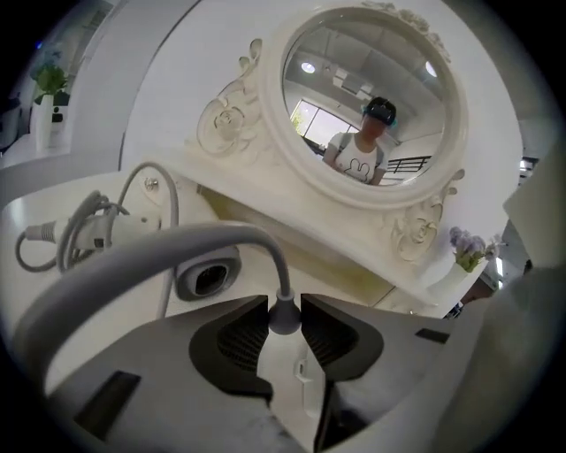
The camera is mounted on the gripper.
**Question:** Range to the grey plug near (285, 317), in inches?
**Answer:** 3.6 inches

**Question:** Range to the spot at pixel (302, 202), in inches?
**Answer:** 11.0 inches

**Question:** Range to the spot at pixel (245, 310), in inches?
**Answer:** 2.7 inches

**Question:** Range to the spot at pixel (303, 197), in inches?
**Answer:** 10.8 inches

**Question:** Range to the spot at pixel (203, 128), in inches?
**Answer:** 9.2 inches

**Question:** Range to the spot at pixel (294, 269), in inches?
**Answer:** 9.3 inches

